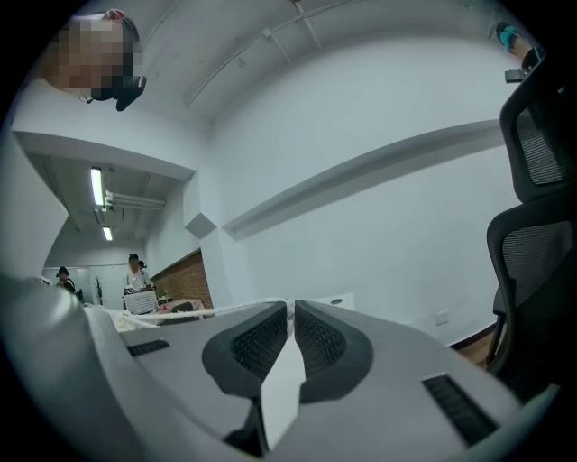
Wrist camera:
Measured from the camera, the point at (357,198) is 81.7 cm away.
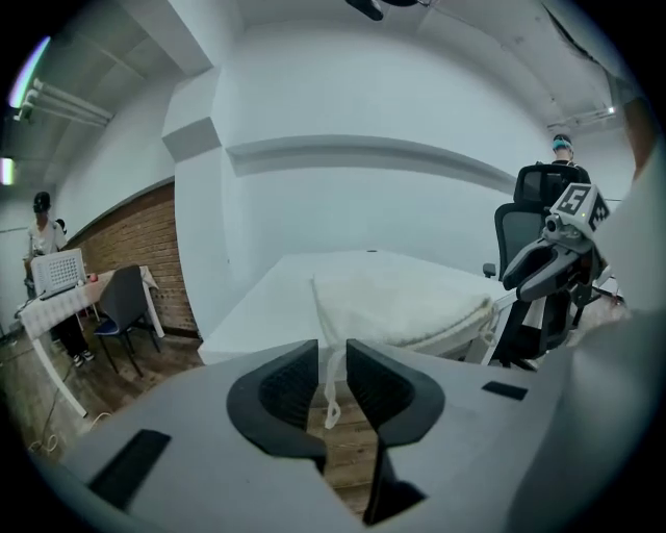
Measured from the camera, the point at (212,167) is 75.1 cm away.
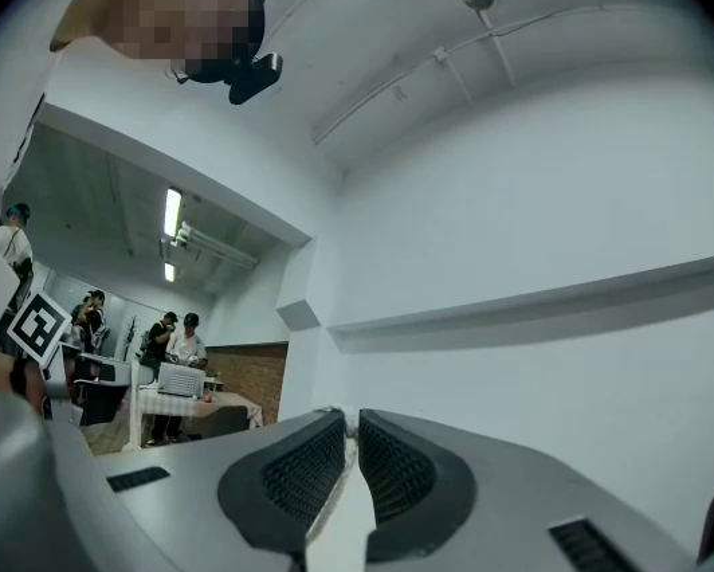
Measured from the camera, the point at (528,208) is 72.0 cm away.
